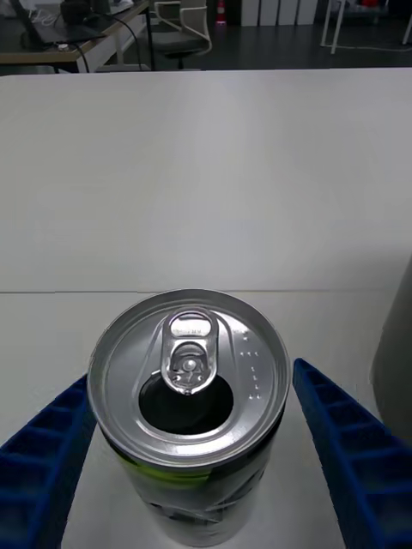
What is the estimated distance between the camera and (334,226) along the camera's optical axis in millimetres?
291

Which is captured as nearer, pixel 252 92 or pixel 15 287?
pixel 15 287

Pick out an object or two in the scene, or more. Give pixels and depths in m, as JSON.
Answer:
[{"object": "can", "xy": [189, 429], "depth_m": 0.082}]

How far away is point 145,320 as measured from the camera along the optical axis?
3.97 inches

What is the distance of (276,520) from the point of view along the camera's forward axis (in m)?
0.146

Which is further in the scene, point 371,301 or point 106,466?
point 371,301

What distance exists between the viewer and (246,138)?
417 mm

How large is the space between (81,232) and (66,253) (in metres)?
0.027

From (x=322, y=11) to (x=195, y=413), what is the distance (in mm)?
5111

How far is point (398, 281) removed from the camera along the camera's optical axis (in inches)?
9.56

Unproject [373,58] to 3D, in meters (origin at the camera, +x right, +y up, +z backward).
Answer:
(1.590, 2.049, -3.142)

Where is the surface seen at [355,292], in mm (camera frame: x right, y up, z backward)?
(106, -12, -237)

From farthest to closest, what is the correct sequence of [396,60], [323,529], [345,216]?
[396,60], [345,216], [323,529]

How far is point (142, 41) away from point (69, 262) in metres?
3.335

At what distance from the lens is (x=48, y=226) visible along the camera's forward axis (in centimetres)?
30.4

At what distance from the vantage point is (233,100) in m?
0.510

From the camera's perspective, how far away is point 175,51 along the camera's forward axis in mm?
2693

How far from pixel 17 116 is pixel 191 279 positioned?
444mm
